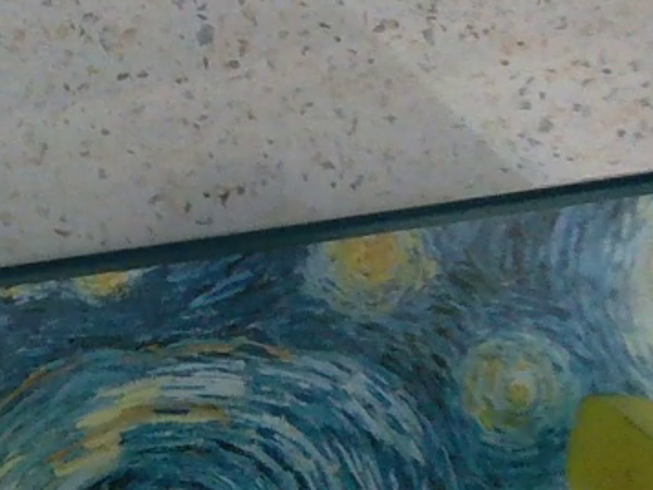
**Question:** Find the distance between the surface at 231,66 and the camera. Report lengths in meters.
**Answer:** 0.168

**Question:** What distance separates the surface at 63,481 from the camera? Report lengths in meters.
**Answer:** 0.095

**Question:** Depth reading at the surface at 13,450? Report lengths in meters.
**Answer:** 0.094

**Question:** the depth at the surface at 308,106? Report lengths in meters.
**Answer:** 0.171

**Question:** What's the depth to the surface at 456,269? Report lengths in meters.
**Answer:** 0.100

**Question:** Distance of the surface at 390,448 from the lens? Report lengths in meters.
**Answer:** 0.100

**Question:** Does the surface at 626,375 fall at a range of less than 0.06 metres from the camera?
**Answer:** no

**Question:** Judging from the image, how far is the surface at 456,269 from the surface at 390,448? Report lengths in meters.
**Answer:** 0.025

